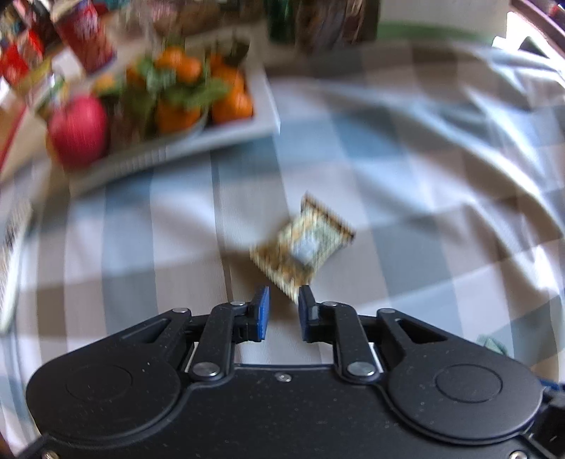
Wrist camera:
<question>Distance of the spot at (221,13) relative to the point at pixel (304,247) in cm? Reply in plain English.</question>
<answer>From the point at pixel (304,247) to the spot at (221,13) it is 40.4 cm.</answer>
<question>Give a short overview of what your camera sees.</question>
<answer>Your black gripper is in the foreground, pointing at a small gold-coloured packet on a grey, blue and white checked cloth. Behind it, at the upper left, a pale tray holds orange fruit with green leaves and a round pinkish-red fruit. Other blurry items sit along the top and left edges.</answer>
<question>Tell me how far into the scene the spot at (92,78) sits, measured from the camera. Report lengths in cm. Reply in plain English.</question>
<answer>Measured from the camera, the spot at (92,78) is 33.5 cm away.</answer>
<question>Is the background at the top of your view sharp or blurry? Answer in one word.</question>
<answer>Blurry</answer>
<question>camera to the point at pixel (304,247) distance pls
Report lengths in cm. Reply in plain English.</question>
<answer>Looking through the camera, the point at pixel (304,247) is about 19.7 cm away.</answer>
